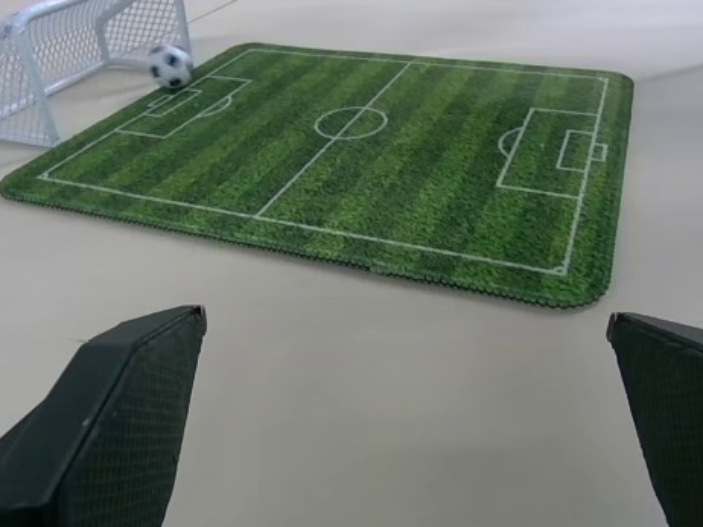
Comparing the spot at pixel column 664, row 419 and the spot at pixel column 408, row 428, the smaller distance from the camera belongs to the spot at pixel column 664, row 419.
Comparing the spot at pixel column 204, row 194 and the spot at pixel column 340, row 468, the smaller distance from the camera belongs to the spot at pixel column 340, row 468.
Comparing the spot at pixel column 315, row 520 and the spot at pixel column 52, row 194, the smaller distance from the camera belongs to the spot at pixel column 315, row 520.
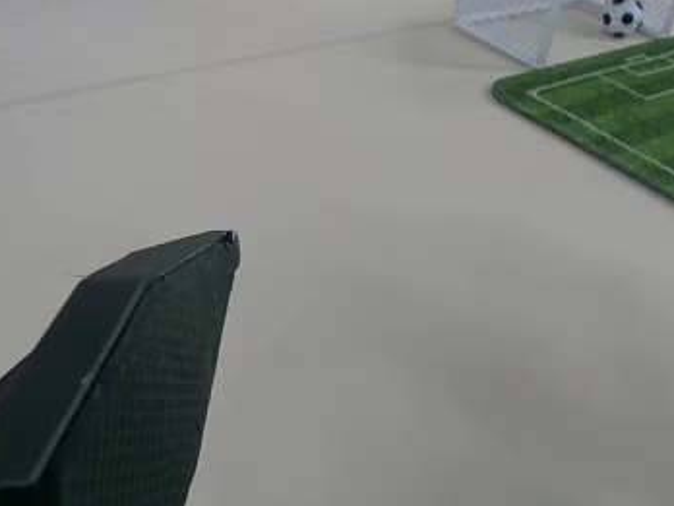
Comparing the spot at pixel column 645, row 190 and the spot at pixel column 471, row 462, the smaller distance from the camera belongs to the spot at pixel column 471, row 462.
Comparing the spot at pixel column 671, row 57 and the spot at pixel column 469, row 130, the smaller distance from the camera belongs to the spot at pixel column 469, row 130.
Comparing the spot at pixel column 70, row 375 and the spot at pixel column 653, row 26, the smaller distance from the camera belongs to the spot at pixel column 70, row 375.
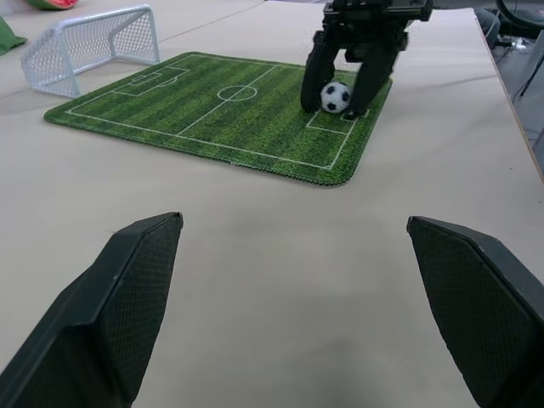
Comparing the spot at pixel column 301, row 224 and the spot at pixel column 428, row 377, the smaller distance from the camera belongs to the spot at pixel column 428, row 377.
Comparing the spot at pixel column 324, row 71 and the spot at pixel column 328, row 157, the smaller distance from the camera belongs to the spot at pixel column 328, row 157.
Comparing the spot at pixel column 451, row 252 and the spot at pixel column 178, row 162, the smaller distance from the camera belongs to the spot at pixel column 451, row 252.
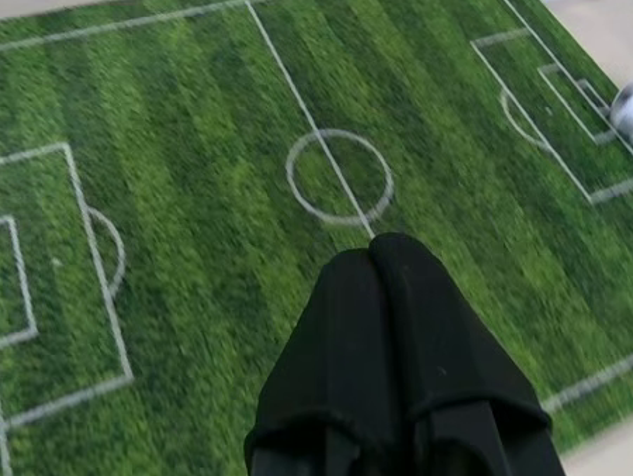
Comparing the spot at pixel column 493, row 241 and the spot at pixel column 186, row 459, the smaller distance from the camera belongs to the spot at pixel column 186, row 459.
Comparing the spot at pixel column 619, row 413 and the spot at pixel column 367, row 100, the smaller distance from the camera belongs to the spot at pixel column 619, row 413.
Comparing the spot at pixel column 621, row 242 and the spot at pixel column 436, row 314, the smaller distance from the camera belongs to the spot at pixel column 436, row 314.
